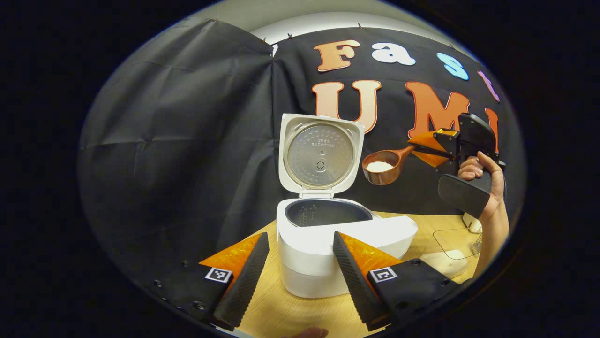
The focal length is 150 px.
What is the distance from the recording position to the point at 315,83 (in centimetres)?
64.7

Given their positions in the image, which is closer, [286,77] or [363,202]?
[363,202]

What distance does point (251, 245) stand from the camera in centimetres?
11.3

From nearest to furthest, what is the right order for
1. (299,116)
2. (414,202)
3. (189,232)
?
(299,116) → (189,232) → (414,202)

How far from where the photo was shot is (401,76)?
41.8 cm

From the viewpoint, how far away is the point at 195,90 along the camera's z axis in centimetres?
43.4

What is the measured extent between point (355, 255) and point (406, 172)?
60.8 cm

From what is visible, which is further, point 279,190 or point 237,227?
point 279,190

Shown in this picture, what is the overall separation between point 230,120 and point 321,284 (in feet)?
2.411

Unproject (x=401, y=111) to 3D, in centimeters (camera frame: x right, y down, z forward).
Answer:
(42.1, -27.9, 46.8)

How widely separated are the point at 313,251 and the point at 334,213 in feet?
0.974

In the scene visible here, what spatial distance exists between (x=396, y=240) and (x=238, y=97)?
0.832 metres

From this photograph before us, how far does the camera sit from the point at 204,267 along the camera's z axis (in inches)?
2.42

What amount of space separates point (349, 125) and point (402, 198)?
48.1 cm

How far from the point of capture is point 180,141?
0.432 metres

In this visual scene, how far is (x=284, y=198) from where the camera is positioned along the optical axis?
0.830 metres

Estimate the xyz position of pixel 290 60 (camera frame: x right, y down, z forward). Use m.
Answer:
(-0.057, -0.800, 0.714)

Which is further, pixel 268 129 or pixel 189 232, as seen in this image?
pixel 268 129

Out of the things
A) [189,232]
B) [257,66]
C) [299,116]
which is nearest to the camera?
[299,116]

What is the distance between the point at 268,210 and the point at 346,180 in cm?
49.8

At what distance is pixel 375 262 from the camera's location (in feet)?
0.260

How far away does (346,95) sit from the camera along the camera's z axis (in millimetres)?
576

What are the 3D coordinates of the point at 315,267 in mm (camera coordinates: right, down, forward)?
(18, 123, 136)
